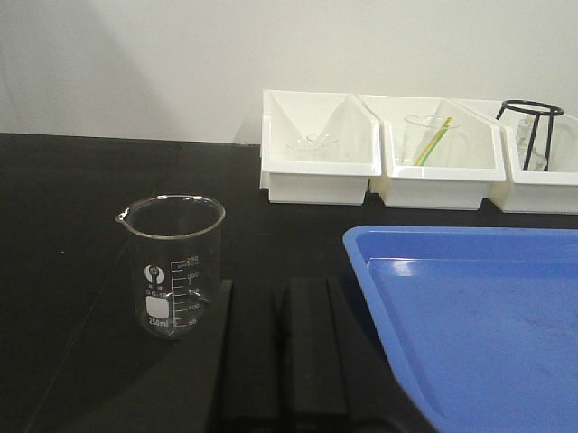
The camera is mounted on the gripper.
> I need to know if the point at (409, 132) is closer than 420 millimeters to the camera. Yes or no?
No.
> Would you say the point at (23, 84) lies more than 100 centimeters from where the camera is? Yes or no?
No.
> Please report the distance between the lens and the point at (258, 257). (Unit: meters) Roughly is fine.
Approx. 0.47 meters.
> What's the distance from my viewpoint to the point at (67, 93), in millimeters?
Approx. 796 millimeters.
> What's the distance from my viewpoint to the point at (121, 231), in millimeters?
Approx. 509 millimeters.
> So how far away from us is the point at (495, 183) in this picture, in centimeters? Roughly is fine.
Approx. 57 centimeters.
